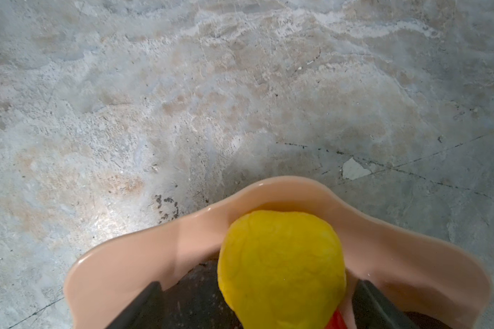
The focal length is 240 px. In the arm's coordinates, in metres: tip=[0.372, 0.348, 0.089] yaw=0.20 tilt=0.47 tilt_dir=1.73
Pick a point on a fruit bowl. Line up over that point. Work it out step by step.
Fruit bowl: at (433, 280)
Where the gripper would land: (255, 294)
Error right in the picture ≈ 0.092 m
Error up in the picture ≈ -0.009 m, ignoring height (the point only appears above the landing spot because of the viewpoint)
Picture right, in the arm's axes = (cos(yaw), sin(yaw)) = (cos(0.20), sin(0.20)) = (0.980, 0.199)
Picture up, in the arm's axes = (-sin(yaw), cos(yaw)) = (-0.199, 0.980)
Move = error right * picture right + error up * picture up = 0.092 * (0.980, 0.199) + (-0.009) * (-0.199, 0.980) = (0.092, 0.009) m
Target = tip + move = (0.372, 0.348) + (0.092, 0.009) = (0.464, 0.357) m
Length of the move = sqrt(0.092^2 + 0.009^2) = 0.092 m
Lined up before moving (within 0.02 m)? 0.092 >= 0.02, so no
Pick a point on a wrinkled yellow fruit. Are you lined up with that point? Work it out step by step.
Wrinkled yellow fruit: at (280, 265)
Where the gripper would land: (255, 294)
Error right in the picture ≈ 0.010 m
Error up in the picture ≈ 0.013 m
Picture right, in the arm's axes = (cos(yaw), sin(yaw)) = (cos(0.20), sin(0.20)) = (0.980, 0.199)
Picture up, in the arm's axes = (-sin(yaw), cos(yaw)) = (-0.199, 0.980)
Move = error right * picture right + error up * picture up = 0.010 * (0.980, 0.199) + 0.013 * (-0.199, 0.980) = (0.007, 0.015) m
Target = tip + move = (0.372, 0.348) + (0.007, 0.015) = (0.379, 0.363) m
Length of the move = sqrt(0.007^2 + 0.015^2) = 0.017 m
Lined up (within 0.02 m)? 0.017 < 0.02, so yes
